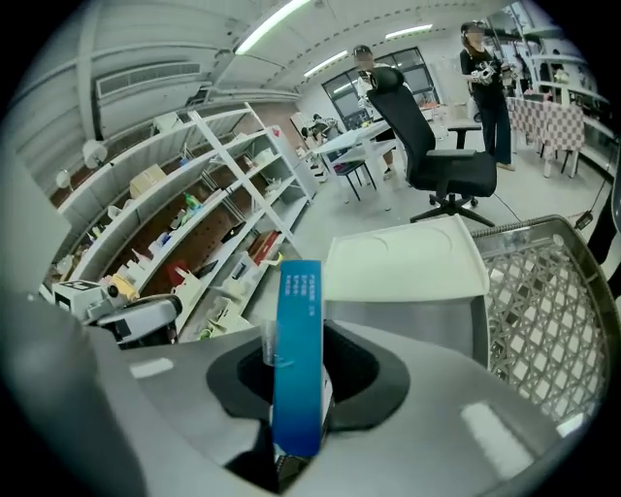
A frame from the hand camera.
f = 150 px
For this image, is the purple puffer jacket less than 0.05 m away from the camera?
no purple puffer jacket in this image
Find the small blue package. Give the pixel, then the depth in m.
(298,358), 0.07 m
